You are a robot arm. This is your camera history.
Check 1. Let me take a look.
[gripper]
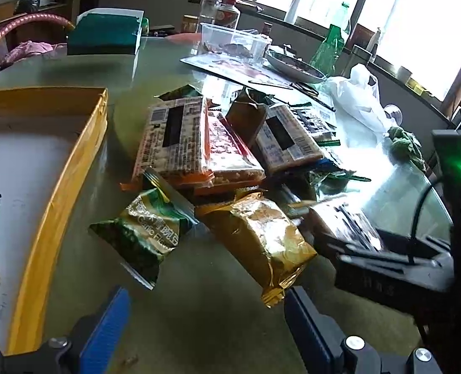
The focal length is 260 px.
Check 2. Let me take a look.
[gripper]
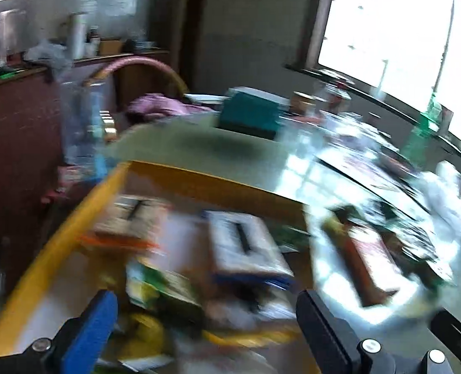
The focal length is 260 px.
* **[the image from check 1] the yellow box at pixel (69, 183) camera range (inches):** 5.7
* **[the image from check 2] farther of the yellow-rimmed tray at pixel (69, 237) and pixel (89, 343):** yellow-rimmed tray at pixel (69, 237)
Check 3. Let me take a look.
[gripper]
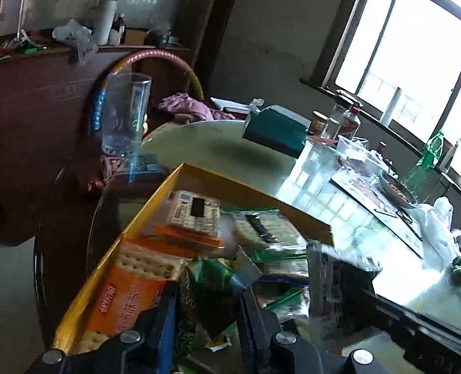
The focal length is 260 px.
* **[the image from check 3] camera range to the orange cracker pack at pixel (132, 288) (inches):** 7.2
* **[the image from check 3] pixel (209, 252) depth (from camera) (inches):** 9.2
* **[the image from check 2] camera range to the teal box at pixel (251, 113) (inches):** 20.9
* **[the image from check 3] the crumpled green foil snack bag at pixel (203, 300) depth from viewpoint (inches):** 4.2
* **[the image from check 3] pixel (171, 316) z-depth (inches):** 3.4
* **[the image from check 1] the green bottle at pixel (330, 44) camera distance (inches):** 28.6
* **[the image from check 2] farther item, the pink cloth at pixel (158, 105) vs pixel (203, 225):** pink cloth at pixel (158, 105)
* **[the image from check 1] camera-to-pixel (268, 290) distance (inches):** 6.0
